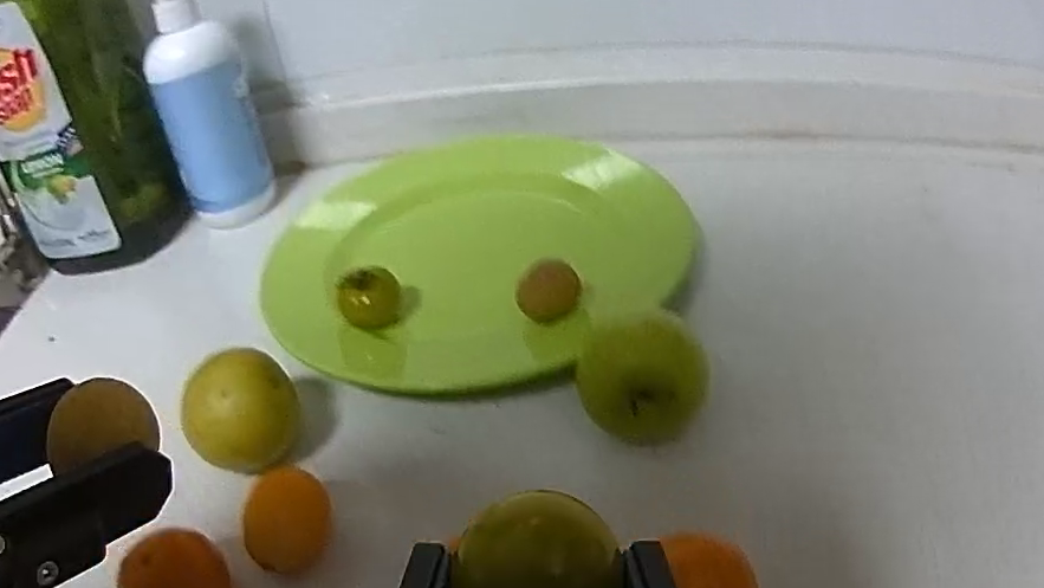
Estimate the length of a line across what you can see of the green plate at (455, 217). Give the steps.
True size ≈ 21.8 cm
Edges: (261, 308), (693, 221)
Apparent size = √((693 - 261)² + (308 - 221)²) = 441 px
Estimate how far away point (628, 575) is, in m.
0.109
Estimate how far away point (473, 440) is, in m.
0.288
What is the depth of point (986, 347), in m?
0.296
